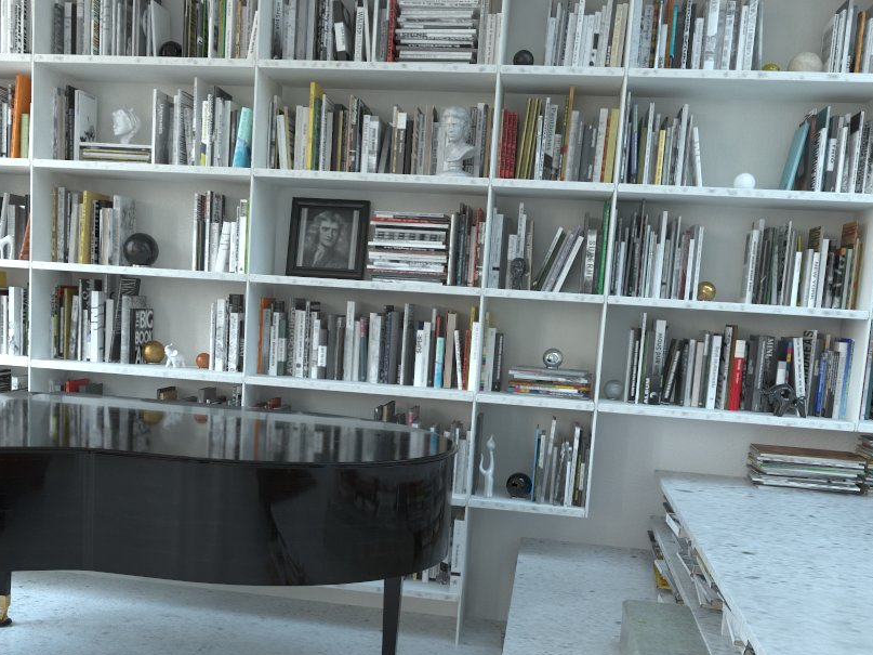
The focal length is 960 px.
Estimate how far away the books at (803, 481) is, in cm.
339.3
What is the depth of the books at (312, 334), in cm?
361.9
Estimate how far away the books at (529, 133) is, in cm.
340.1
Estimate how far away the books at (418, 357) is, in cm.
357.1
